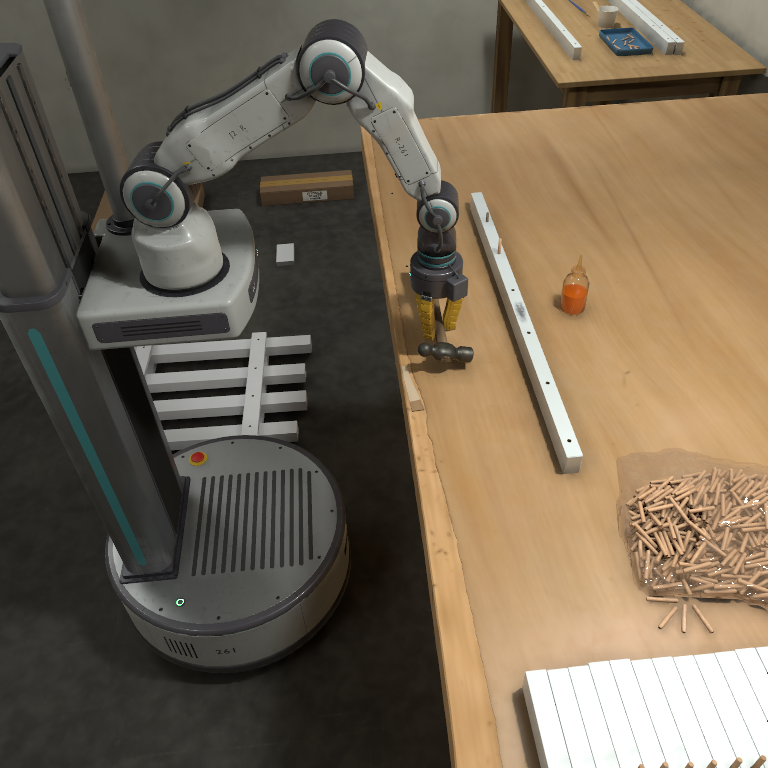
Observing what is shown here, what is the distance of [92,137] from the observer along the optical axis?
1236 millimetres

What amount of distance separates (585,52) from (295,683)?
2.093 meters

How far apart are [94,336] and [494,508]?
705 millimetres

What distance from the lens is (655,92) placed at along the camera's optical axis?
2.308 meters

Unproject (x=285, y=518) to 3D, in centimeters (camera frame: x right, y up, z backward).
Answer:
(-23.5, -32.1, -174.1)

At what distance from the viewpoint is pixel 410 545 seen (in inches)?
77.35

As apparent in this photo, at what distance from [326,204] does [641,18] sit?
1.466 meters

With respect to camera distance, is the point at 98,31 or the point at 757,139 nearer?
the point at 757,139

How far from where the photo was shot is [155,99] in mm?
3405

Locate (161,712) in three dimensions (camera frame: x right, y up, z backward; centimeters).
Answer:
(-50.8, -75.0, -166.3)

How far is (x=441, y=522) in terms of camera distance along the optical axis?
3.469 ft

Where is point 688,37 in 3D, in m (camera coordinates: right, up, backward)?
(1.022, 1.163, -2.445)

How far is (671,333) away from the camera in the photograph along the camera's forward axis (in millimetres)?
1342

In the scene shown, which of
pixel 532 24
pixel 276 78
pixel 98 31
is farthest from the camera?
pixel 98 31

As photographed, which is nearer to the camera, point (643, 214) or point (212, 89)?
point (643, 214)

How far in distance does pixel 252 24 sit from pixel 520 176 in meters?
2.011

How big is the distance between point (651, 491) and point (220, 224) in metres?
0.882

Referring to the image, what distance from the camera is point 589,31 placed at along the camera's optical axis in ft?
8.275

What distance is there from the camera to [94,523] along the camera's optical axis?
2.055 m

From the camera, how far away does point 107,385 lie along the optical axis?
1.312 meters

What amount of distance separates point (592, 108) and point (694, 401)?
3.861 ft

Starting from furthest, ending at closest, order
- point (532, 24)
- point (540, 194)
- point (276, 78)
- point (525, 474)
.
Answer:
point (532, 24) > point (540, 194) > point (525, 474) > point (276, 78)

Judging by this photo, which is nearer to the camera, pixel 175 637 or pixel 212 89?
pixel 175 637
